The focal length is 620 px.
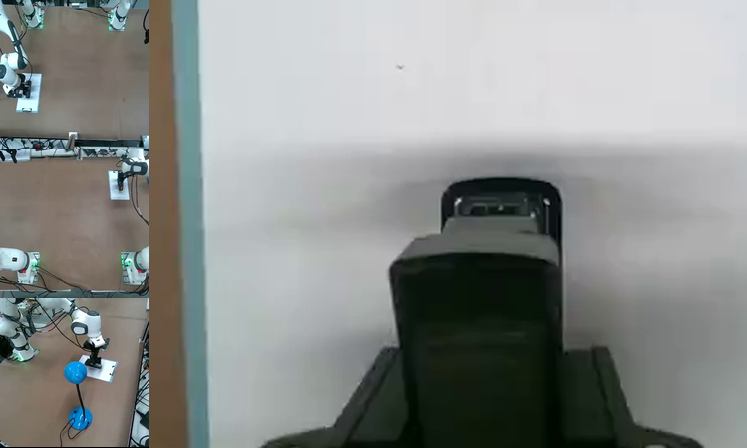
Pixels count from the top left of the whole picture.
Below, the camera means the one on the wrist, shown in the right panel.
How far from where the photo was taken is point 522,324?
4.39 inches

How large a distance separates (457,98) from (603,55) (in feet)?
0.17

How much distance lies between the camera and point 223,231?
0.764 ft

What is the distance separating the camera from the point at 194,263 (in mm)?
237

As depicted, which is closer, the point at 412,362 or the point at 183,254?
the point at 412,362

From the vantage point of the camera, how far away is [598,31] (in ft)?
0.67

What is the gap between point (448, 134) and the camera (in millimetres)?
216

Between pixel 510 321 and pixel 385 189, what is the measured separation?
4.69 inches

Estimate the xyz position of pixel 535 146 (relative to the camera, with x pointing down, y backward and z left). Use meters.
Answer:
(-0.027, -0.213, -0.030)

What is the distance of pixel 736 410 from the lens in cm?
21.8

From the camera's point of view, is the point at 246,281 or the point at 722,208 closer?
the point at 722,208

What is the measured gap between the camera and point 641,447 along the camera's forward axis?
0.10m

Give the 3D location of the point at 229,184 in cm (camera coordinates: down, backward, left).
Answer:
(-1.4, -23.0, 7.6)

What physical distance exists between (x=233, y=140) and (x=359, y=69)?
2.02 inches

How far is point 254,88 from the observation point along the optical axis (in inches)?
8.79

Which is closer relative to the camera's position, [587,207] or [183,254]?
[587,207]

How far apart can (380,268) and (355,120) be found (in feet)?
0.17
